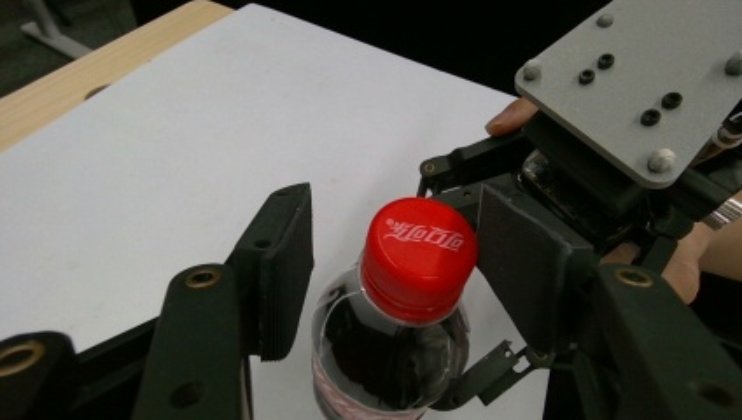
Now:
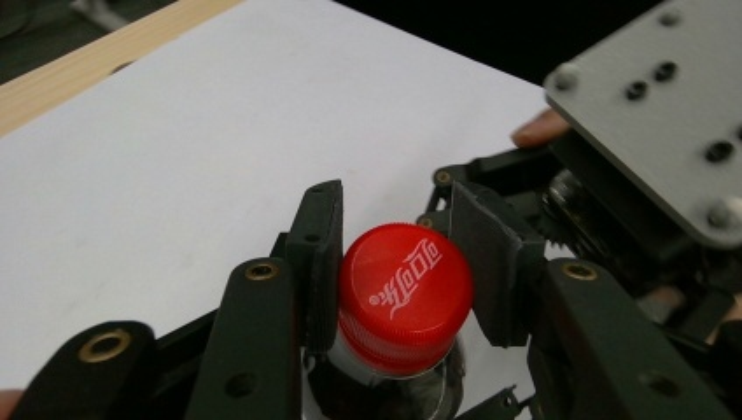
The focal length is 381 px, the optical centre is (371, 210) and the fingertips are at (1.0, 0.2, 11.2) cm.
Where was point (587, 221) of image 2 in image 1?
[556, 191]
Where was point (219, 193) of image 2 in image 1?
[209, 207]
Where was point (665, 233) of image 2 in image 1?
[619, 186]
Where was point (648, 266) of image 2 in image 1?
[609, 223]
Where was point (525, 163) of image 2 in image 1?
[500, 149]
